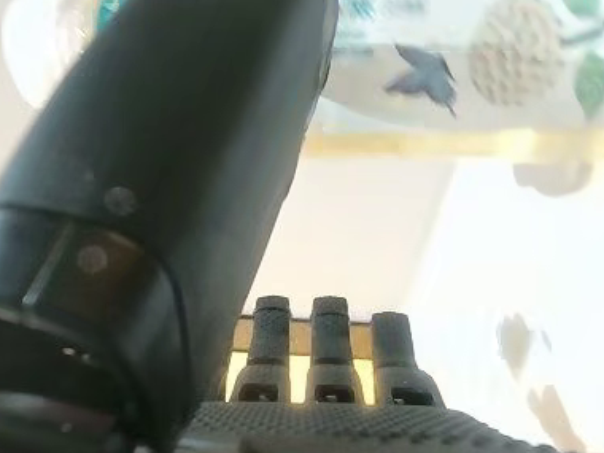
how much behind pixel x=147, y=296 is pixel x=391, y=40
(in cm) Answer in JSON.
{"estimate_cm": 11.1}
how much behind pixel x=223, y=170 is the bottle at pixel x=503, y=58
(in cm) Answer in JSON.
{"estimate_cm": 10.1}
how much behind pixel x=247, y=50 is pixel x=555, y=304
(in cm) Answer in JSON.
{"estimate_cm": 12.7}
Let me check the distance from the bottle at pixel x=503, y=58 to pixel x=247, y=50. (in cm) Answer in JSON.
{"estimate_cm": 11.9}
From where this photo was taken, how far away is pixel x=511, y=129? (in cm) Answer in JSON.
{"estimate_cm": 17.6}
how far is pixel x=401, y=7 from pixel x=511, y=129 in real life
(in cm) Answer in JSON.
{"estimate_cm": 5.6}
